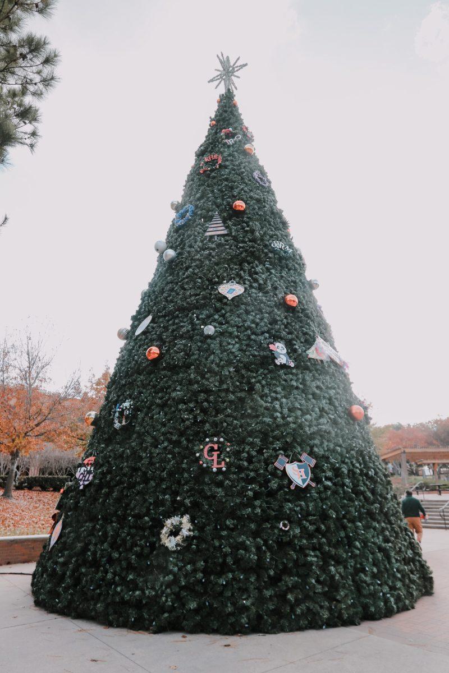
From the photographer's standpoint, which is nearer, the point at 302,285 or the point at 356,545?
the point at 356,545

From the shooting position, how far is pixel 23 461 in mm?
22219

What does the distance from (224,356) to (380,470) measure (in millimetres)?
2464

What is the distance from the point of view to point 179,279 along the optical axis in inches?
232

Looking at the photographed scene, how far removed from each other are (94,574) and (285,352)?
10.9 ft

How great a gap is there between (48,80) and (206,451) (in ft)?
18.9

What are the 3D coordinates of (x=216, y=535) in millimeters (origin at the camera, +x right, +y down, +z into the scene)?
(-77, 2009, 4105)

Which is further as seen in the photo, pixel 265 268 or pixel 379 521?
pixel 265 268

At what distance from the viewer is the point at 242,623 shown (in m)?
3.79

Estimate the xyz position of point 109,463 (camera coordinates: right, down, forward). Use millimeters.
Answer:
(-1410, 1554, 4969)

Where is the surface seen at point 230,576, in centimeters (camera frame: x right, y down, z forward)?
(6, 233, 394)

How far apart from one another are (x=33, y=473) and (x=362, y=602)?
23.6m

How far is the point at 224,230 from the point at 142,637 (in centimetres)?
504

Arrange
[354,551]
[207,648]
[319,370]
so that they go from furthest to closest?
[319,370] → [354,551] → [207,648]

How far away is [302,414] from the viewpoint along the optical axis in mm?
4793

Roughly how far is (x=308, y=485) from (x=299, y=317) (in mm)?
2238

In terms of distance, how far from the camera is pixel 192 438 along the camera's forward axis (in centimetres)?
460

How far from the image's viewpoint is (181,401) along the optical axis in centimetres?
486

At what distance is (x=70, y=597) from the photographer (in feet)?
14.6

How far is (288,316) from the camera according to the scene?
5.54 metres

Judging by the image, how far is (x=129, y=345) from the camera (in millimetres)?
5965

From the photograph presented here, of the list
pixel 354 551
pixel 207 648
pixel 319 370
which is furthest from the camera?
pixel 319 370

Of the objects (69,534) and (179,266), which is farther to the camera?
(179,266)
